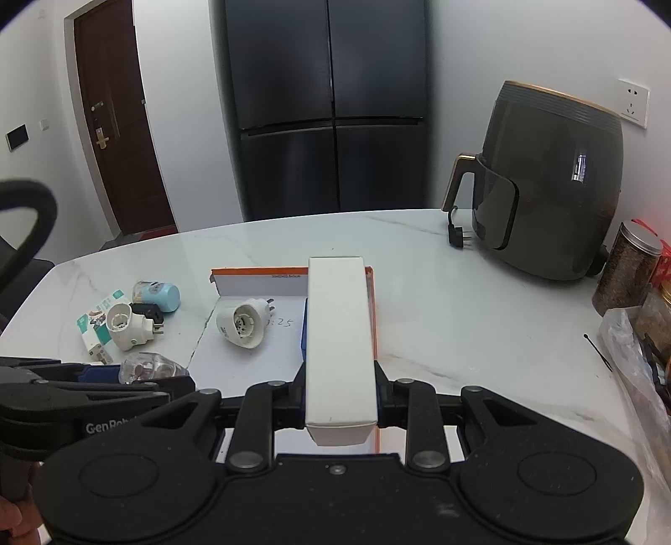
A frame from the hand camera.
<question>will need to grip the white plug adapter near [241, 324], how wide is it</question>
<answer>~55 mm</answer>
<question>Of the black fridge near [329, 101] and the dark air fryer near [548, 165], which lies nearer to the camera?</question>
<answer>the dark air fryer</answer>
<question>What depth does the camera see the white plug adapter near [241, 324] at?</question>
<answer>~346 mm</answer>
